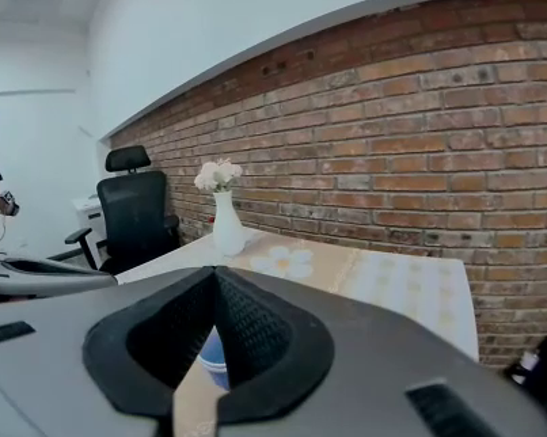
Which lies at the greater depth: the container at [215, 357] or pixel [235, 163]?
Answer: Pixel [235, 163] is further away.
Straight-line distance, the container at [215, 357] to pixel [133, 10]? Answer in centimeters. Round it.
Answer: ~192 centimeters
camera to pixel [29, 242] distance pls
Answer in centimeters. Round it.
Answer: 139 centimeters or so.
Pixel [258, 22] vs pixel [133, 10]: is the first one nearer the camera?
Answer: yes
Are the camera and pixel [147, 250] separated by more than 160 centimeters?
Answer: no
camera to pixel [52, 201] distance pls
Answer in centimeters. Round it.
Answer: Roughly 154 centimeters.
At what distance from the camera does pixel [52, 198] appear? Answer in centimeters. Round it.
Answer: Somewhere near 154 centimeters.
